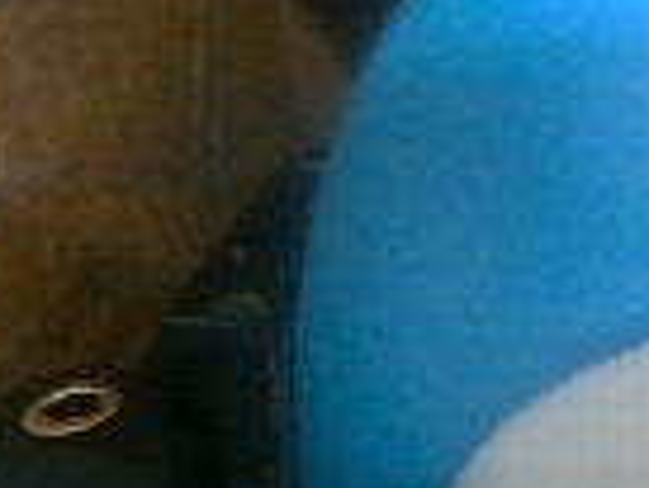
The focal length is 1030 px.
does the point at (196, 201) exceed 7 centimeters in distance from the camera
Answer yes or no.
yes
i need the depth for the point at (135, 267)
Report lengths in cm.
8.4 centimeters
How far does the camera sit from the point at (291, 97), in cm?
12.3 centimeters
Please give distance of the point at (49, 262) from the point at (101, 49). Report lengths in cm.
1.8 centimeters
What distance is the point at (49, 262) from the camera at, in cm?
8.0 centimeters
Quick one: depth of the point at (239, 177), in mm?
102 millimeters
